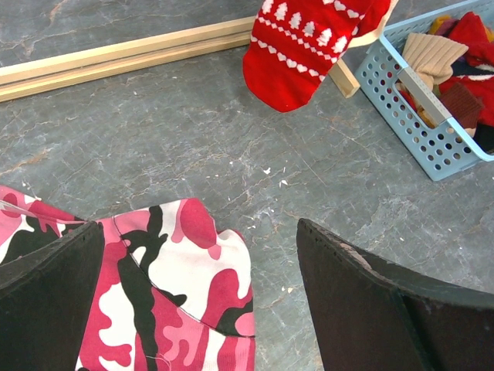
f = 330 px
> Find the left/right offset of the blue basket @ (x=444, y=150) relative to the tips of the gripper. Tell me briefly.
11.9 in right, more or less.
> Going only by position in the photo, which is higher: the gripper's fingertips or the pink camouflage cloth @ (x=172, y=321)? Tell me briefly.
In the photo, the gripper's fingertips appear higher than the pink camouflage cloth @ (x=172, y=321).
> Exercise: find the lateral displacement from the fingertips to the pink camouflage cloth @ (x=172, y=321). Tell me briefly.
1.0 in left or so.
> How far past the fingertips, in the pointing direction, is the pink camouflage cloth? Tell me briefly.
Something like 0.6 in.
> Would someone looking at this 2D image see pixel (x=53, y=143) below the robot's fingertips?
No.
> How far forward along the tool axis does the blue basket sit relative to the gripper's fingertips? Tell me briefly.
Approximately 8.3 in.
